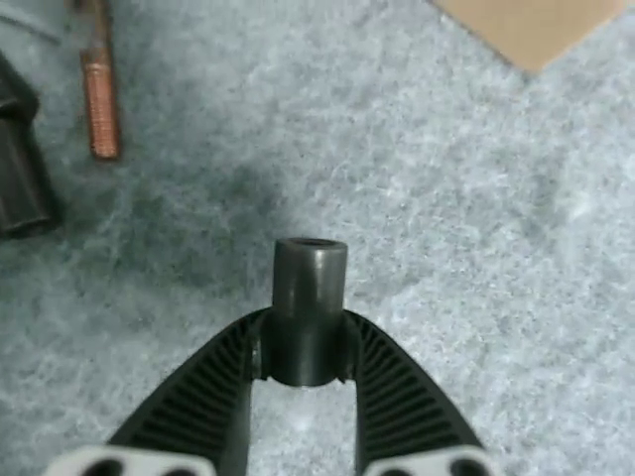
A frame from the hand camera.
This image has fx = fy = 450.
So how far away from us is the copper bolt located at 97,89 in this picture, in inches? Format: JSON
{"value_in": 5.8}

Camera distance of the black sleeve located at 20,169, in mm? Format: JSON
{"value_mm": 133}

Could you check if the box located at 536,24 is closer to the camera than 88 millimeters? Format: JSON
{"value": false}

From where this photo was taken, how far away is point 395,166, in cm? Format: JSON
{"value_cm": 16.1}

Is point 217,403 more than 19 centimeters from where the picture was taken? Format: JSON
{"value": false}

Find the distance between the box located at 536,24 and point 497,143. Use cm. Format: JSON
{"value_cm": 4.1}

